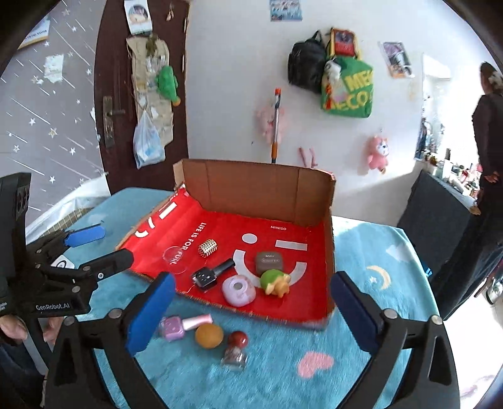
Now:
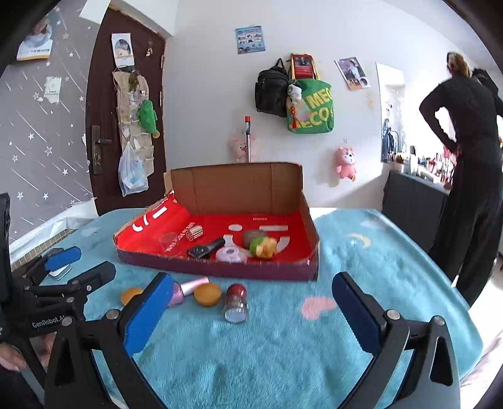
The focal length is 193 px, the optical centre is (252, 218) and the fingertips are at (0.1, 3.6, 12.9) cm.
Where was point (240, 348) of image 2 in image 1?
[233, 396]
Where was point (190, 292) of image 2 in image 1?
[192, 328]
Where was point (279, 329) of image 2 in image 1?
[272, 383]
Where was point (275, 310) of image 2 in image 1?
[273, 362]
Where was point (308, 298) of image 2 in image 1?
[308, 353]
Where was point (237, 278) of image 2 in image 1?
[241, 318]
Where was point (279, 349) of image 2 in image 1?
[268, 403]
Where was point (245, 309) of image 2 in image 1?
[244, 361]
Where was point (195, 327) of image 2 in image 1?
[194, 368]
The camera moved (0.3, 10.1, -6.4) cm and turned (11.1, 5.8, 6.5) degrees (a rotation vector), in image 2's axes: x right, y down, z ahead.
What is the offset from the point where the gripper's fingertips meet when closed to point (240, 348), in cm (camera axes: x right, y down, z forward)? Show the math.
Same point in image 1: (233, 396)
Lens distortion: too large to triangulate
Depth ≈ 17.4 cm
Right of the camera ≈ -1.3 cm
Down from the camera ≈ 14.0 cm
From the fingertips = (right, down, depth) - fingertips = (-1.3, 14.0, 17.4) - (0.1, 3.6, 12.9) = (-1.4, 10.4, 4.5) cm
Between the fingers? no
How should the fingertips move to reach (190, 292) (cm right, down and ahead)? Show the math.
Same point in image 1: (192, 328)
Lens distortion: too large to triangulate
Depth ≈ 24.9 cm
Right of the camera ≈ -8.7 cm
Down from the camera ≈ 10.4 cm
From the fingertips = (right, down, depth) - fingertips = (-8.7, 10.4, 24.9) - (0.1, 3.6, 12.9) = (-8.8, 6.8, 12.0) cm
Between the fingers? no
